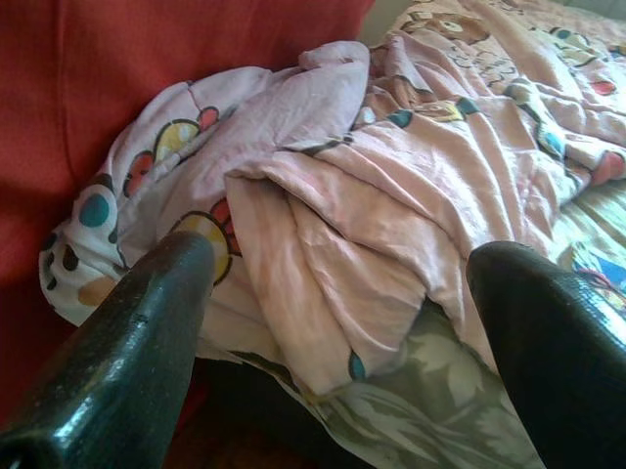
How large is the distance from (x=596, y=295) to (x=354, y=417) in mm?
399

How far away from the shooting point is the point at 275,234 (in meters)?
0.34

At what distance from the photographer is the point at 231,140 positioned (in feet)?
1.28

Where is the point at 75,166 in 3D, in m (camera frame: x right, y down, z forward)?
(-0.206, -0.060, 0.342)

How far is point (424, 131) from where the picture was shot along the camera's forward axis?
441mm

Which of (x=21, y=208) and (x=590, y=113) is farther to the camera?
(x=590, y=113)

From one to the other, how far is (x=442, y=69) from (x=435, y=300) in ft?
1.59

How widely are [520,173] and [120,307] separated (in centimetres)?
45.6

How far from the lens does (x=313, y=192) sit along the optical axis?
0.34 m

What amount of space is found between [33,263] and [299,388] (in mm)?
250

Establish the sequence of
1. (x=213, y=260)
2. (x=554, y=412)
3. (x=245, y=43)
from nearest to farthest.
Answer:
(x=554, y=412) < (x=213, y=260) < (x=245, y=43)

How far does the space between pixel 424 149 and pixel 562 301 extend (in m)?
0.37

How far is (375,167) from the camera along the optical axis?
0.35 meters

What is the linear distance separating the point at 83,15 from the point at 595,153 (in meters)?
0.57

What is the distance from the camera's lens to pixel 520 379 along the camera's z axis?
0.254ft

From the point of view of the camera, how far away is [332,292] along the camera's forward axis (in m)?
0.32

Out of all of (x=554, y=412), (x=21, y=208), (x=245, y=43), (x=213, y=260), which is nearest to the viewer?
(x=554, y=412)

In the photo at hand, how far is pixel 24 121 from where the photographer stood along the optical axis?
0.875ft

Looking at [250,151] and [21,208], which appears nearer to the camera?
[21,208]

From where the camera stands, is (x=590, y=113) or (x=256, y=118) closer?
(x=256, y=118)

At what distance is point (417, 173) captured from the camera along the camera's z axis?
361mm

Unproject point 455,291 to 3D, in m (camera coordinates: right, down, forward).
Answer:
(0.119, 0.047, 0.329)

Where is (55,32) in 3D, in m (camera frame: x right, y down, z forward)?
(-0.161, -0.127, 0.246)
